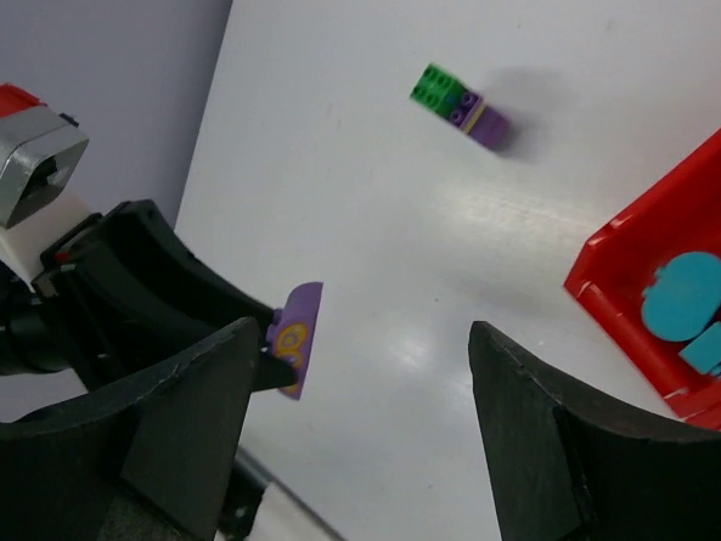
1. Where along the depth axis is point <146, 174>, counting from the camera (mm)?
778 millimetres
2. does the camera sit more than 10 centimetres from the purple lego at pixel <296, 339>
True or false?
True
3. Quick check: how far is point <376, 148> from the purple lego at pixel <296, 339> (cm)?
33.1 centimetres
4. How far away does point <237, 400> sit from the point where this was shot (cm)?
13.0 centimetres
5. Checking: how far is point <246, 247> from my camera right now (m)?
0.663 metres
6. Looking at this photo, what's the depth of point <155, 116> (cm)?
76.0 centimetres
